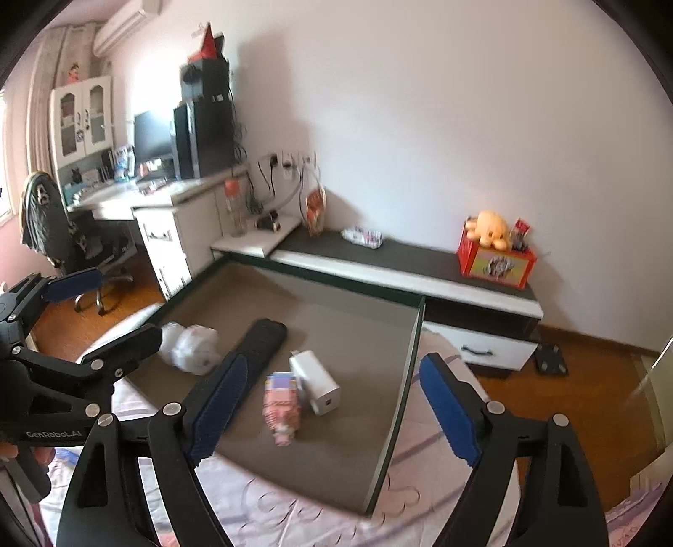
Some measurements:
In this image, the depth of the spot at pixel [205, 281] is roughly 32.5cm.
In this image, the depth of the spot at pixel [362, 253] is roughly 110.0cm.
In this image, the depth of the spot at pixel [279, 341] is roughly 28.5cm.
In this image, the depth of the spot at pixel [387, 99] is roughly 87.3cm.
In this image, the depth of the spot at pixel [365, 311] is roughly 32.3cm.
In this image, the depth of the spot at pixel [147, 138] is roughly 109.1cm.
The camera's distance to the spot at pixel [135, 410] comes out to 20.2cm.
